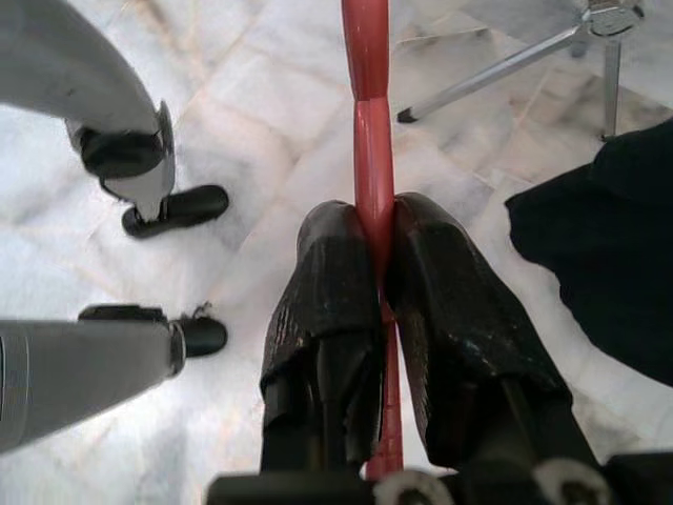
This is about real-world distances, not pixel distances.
Calculate the distance from the spot at (14, 340) to the spot at (304, 108).
72.4 centimetres.
Less than 3 centimetres between the lens and the spot at (383, 161)? Return a boolean.
False
Is the spot at (25, 97) or the spot at (14, 340) the nearer one?
The spot at (14, 340).
Distance of the spot at (304, 108) from the lens?
87.1 centimetres.
The spot at (236, 41) is how far from the camera?
91.5 centimetres.
